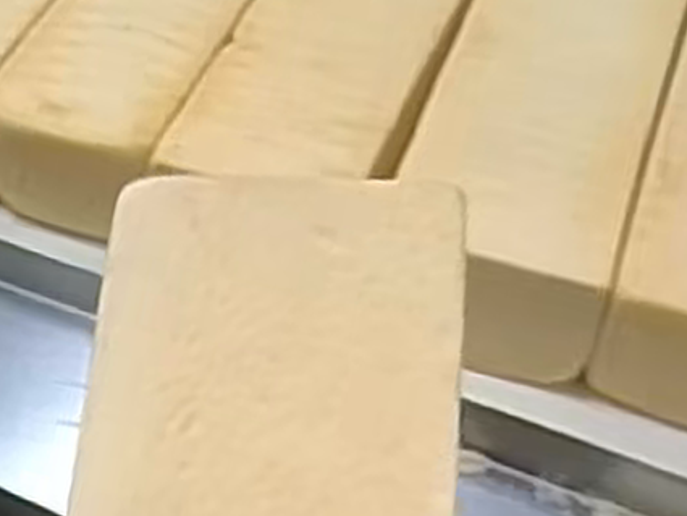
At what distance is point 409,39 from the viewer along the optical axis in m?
0.51

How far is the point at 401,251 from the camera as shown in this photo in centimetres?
28.3

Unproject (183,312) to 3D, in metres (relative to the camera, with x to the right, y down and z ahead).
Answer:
(-0.035, 0.012, 0.278)

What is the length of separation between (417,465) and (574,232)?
0.20m

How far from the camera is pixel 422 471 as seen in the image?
263 mm

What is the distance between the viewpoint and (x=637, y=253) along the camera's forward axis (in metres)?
0.44

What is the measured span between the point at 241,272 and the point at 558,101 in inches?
9.25

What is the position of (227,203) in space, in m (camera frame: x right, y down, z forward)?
(-0.026, -0.012, 0.289)

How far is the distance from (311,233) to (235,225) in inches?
0.66

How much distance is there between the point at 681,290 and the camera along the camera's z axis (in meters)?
0.43

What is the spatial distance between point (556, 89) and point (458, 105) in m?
0.04

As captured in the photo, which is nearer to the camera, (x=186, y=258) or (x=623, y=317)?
(x=186, y=258)

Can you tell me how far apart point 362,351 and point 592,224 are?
0.19m

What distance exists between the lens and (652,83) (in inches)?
19.54

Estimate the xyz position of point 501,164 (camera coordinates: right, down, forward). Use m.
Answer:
(0.052, -0.033, 0.462)

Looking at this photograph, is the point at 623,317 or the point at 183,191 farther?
the point at 623,317

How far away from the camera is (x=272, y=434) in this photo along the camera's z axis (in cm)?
26.9

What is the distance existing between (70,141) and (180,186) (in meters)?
0.19

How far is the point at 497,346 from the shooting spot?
442 mm

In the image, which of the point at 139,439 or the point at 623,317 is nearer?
the point at 139,439

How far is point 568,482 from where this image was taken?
0.43 meters
